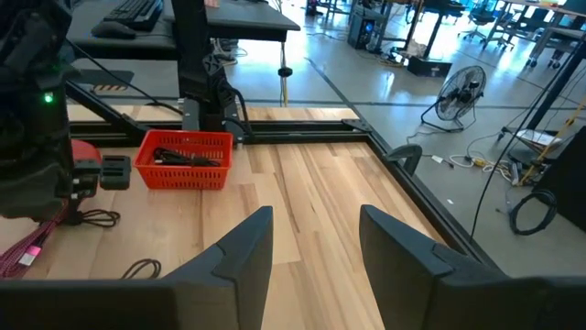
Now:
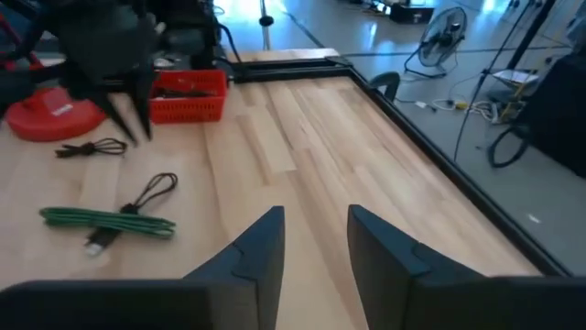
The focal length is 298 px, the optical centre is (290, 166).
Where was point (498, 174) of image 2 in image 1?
[520, 242]
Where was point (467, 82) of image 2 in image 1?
[486, 140]
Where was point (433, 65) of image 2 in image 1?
[450, 119]
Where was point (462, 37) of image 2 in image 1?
[481, 93]
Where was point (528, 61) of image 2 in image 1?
[551, 123]
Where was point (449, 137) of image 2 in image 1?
[466, 197]
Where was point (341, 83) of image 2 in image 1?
[357, 150]
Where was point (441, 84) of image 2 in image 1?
[459, 139]
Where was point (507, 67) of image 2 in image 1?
[528, 126]
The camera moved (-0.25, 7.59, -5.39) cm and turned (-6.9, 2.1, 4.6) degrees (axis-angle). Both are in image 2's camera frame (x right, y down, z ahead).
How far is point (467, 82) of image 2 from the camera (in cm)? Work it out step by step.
Same point in image 1: (486, 140)
Lens distortion: small
With the camera's turn undone = (486, 140) rotated by (6.9, -2.1, -4.6) degrees = (470, 89)
Parallax in y = 89 − 82 = 7 px, too small to triangulate
Estimated depth ≈ 286.2 cm
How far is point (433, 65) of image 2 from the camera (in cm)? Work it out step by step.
Same point in image 1: (450, 119)
Lens distortion: small
With the camera's turn undone = (450, 119) rotated by (6.9, -2.1, -4.6) degrees = (435, 70)
Parallax in y = 70 − 65 = 5 px, too small to triangulate
Estimated depth ≈ 297.1 cm
